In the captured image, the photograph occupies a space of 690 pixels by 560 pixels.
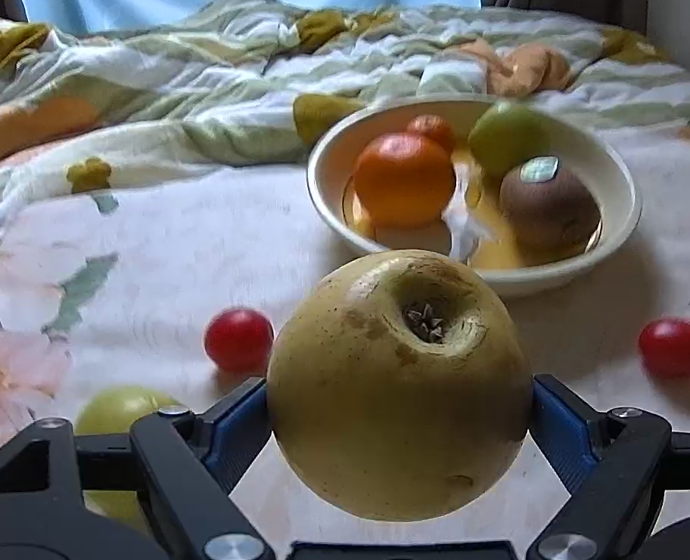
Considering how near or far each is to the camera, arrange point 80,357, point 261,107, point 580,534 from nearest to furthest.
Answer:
point 580,534
point 80,357
point 261,107

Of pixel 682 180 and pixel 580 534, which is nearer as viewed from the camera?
pixel 580 534

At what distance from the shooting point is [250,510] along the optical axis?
0.205 meters

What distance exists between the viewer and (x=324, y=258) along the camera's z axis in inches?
12.22

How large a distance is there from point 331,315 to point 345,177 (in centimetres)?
23.9

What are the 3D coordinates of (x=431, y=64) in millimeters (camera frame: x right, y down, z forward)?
(131, -336, 828)

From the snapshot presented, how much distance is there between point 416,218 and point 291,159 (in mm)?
464

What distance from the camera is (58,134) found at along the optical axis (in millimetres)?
778

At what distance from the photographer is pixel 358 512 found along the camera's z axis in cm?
12.3

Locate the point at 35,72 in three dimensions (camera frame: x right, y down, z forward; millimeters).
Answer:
(-529, -338, 798)

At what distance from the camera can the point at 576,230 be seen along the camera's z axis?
0.270m

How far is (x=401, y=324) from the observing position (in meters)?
0.115

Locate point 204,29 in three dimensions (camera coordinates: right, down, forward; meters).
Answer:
(-0.305, -0.519, 1.079)

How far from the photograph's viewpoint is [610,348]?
0.817 feet

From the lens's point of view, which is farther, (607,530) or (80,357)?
(80,357)

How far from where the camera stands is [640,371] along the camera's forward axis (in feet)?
0.778

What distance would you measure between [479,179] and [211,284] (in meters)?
0.178

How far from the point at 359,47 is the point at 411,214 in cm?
81.0

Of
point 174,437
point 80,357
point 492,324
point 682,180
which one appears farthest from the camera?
point 682,180

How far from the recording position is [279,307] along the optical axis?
285 mm

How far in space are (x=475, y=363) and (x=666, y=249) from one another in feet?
0.824

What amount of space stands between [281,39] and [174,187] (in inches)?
29.86

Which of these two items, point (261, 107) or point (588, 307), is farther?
point (261, 107)
